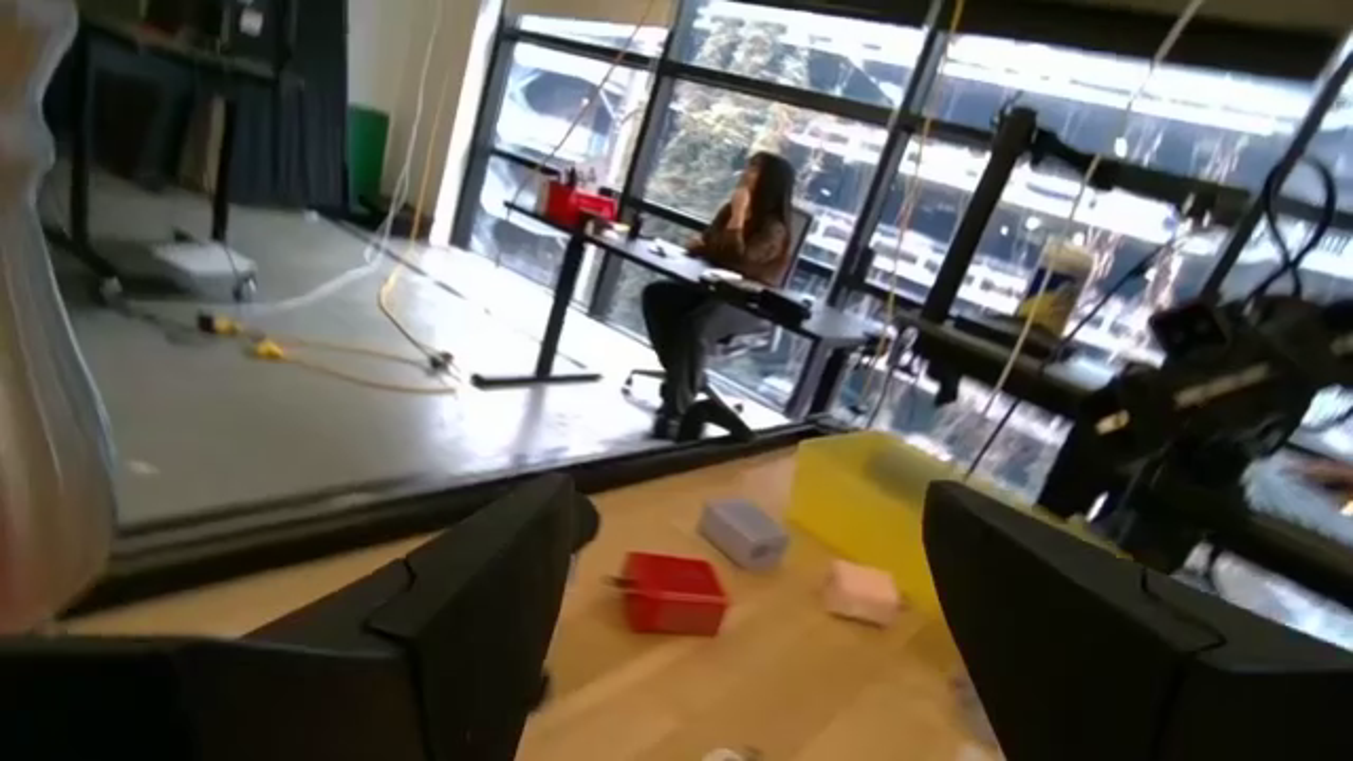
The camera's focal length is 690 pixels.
Prompt: is the red block near (673, 590) over 5 cm wide
(yes/no)
Response: yes

